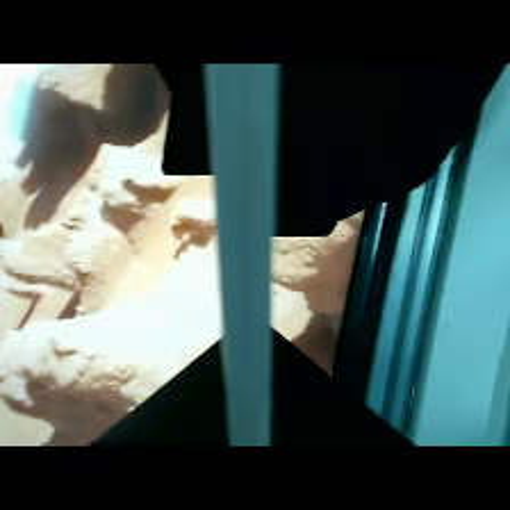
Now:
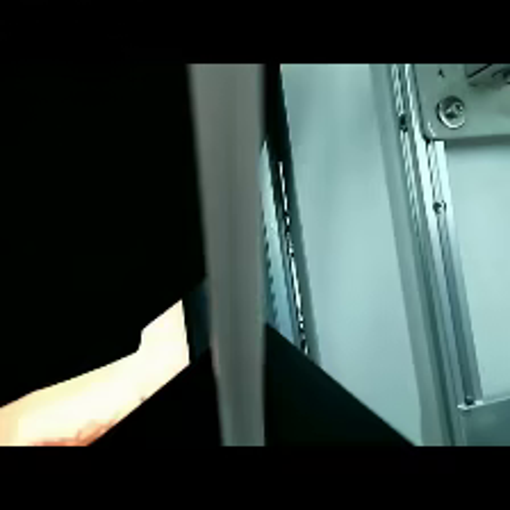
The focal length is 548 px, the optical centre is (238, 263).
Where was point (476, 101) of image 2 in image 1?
out of view
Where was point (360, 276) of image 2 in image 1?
[493, 247]
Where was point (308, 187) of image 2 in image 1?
[474, 172]
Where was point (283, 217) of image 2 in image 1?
[449, 187]
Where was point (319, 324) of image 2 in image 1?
[452, 270]
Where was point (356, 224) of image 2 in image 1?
[501, 208]
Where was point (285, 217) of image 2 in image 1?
[451, 188]
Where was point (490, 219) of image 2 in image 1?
out of view
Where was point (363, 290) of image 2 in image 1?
[491, 257]
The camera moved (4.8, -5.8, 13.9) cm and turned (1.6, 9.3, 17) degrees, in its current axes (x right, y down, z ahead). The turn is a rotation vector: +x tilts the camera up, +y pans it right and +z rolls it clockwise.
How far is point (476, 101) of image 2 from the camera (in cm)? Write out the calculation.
Same point in image 1: out of view, so can't triangulate
Depth by eye ≈ 35.2 cm
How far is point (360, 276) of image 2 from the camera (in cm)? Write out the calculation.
Same point in image 1: (493, 247)
Lens distortion: small
Corrected for the turn = (493, 247) rotated by (-1.6, -9.3, -17) degrees = (380, 206)
Disparity in y = 206 - 276 = -70 px
Pixels from centre = 206 - 263 = -57 px
Depth = (focal length · move down - pixels from centre · move ahead) / disparity = (548 · (-5.8) - (-57) · 13.9) / (-70) = (-3178.4 - (-792.3)) / (-70) = -2386.1 / (-70) = 34.1 cm
